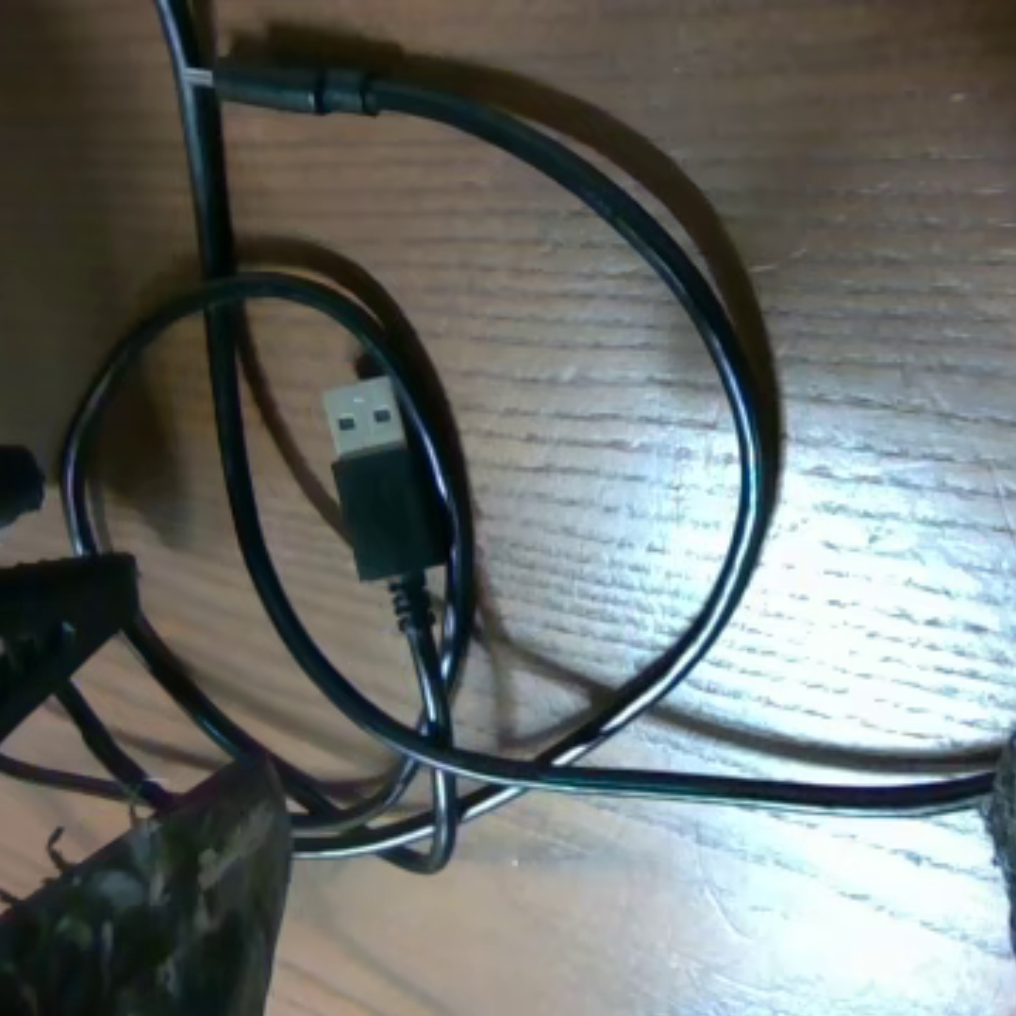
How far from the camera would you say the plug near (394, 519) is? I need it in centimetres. It's about 15.7 centimetres away.
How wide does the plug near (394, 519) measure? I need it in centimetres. About 1.6 centimetres.
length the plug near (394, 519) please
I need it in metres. Approximately 0.034 metres.
